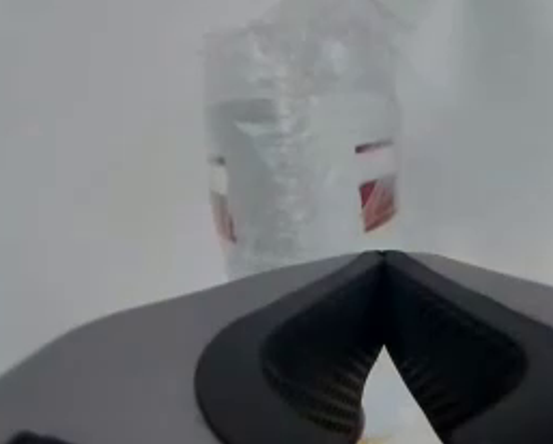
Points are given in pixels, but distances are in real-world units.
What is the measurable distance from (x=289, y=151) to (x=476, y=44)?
527 millimetres

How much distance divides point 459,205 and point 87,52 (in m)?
0.792

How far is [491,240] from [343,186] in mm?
504

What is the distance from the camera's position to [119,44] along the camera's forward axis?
535 millimetres

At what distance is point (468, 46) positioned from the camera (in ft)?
1.710

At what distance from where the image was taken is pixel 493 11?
0.495m

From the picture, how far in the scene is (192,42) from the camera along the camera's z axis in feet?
1.742

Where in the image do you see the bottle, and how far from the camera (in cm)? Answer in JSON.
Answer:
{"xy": [298, 145], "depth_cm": 33.6}

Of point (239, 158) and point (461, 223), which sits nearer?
point (239, 158)

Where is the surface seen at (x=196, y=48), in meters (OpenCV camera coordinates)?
(-0.157, -0.292, 0.534)

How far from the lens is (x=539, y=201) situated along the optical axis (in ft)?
2.040

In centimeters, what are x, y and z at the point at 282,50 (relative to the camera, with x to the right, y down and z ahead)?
(-0.1, -18.2, 32.4)

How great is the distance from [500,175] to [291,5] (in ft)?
1.900

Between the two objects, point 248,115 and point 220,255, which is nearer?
point 248,115

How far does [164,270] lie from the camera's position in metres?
0.646

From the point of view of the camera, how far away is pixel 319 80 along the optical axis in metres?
0.326

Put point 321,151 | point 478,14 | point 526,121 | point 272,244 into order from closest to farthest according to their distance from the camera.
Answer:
point 321,151 → point 272,244 → point 478,14 → point 526,121

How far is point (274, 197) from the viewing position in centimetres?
35.7
